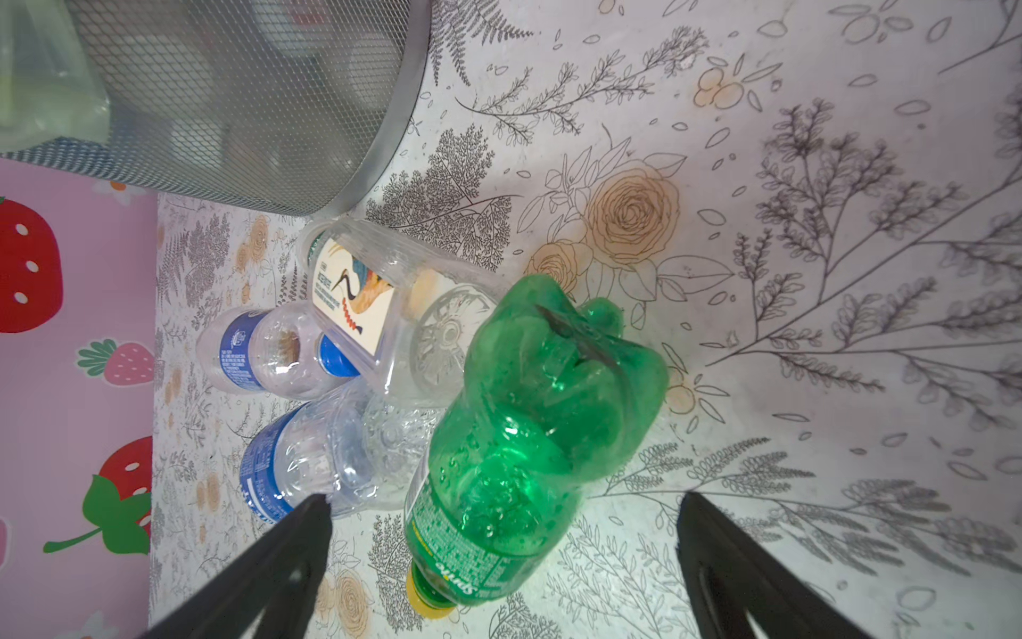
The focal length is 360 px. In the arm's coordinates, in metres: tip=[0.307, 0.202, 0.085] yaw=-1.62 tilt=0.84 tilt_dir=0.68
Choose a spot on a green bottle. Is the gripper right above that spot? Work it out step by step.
Green bottle: at (532, 431)
Where the gripper would land: (528, 499)
Offset right in the image ≈ 0.006 m
Offset up in the image ≈ 0.020 m
Image right, in the arm's axes = (cos(yaw), sin(yaw)) = (cos(-1.62), sin(-1.62)) = (-0.049, -0.999)
Image up, in the arm's axes = (-sin(yaw), cos(yaw)) = (0.999, -0.049)
Move = offset right · image right + offset up · image up = 0.006 · (-0.049, -0.999) + 0.020 · (0.999, -0.049) = (0.020, -0.007) m
New position = tip + move = (0.307, 0.202) + (0.020, -0.007) = (0.327, 0.195) m
Length of the move = √(0.020² + (-0.007)²) = 0.021 m
Lined up (within 0.02 m)? 0.021 ≥ 0.02, so no
